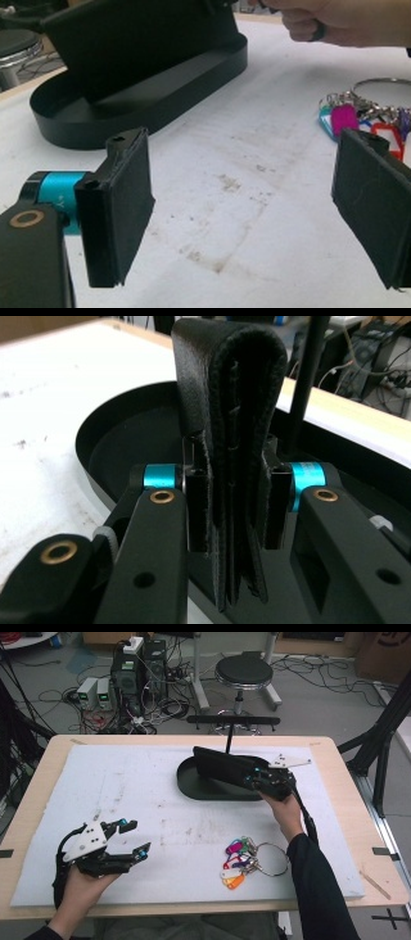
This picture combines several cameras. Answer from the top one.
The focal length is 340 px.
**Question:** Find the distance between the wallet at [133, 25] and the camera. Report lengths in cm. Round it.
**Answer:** It's about 35 centimeters away.

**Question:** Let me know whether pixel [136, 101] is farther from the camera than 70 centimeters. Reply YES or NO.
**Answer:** NO.

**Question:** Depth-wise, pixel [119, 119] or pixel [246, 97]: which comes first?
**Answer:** Should be pixel [119, 119].

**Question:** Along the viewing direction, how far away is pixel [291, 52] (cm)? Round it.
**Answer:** About 49 centimeters.

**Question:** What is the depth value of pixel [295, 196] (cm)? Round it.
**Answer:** That's 24 centimeters.

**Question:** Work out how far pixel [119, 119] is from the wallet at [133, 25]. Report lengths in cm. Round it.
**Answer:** approx 11 centimeters

